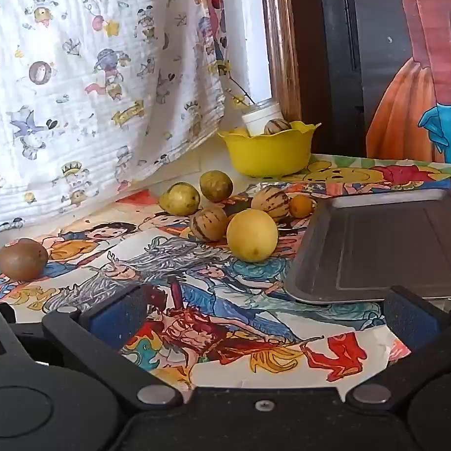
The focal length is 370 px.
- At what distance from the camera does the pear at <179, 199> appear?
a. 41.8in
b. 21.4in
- b
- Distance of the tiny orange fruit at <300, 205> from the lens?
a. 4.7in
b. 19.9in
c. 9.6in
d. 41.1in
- b
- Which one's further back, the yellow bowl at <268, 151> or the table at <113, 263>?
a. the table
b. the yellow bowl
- b
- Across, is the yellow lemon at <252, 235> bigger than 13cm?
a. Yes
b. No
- b
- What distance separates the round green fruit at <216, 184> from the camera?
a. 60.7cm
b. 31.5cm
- a
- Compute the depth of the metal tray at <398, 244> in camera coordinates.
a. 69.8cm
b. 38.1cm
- b
